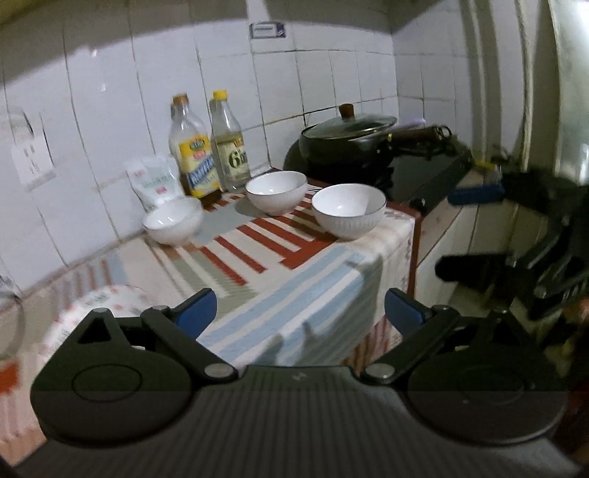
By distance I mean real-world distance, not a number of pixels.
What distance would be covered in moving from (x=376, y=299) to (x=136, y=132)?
0.582 metres

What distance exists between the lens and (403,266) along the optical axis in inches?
19.00

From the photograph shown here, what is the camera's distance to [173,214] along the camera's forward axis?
515 millimetres

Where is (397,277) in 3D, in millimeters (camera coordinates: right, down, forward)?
(187, 94, 481)

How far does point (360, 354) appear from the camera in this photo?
46.8 centimetres

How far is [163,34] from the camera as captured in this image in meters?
0.443

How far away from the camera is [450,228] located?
0.703 meters

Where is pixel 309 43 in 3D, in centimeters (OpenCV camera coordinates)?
(3.9, -56.8, 71.3)

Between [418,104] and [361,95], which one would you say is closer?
[361,95]

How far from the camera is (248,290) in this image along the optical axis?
1.188 feet

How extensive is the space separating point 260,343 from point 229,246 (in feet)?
0.692

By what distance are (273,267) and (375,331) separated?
0.823 ft

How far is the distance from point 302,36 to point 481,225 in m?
1.031

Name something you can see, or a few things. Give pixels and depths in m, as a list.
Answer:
- dark stove (423, 172): 0.753 m
- lidded black pan (346, 141): 0.604 m
- white bag (157, 180): 0.542 m

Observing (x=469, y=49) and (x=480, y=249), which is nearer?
(x=469, y=49)

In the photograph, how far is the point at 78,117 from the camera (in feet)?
1.276

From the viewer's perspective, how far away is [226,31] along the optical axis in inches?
21.15

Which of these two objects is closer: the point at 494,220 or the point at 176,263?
the point at 176,263
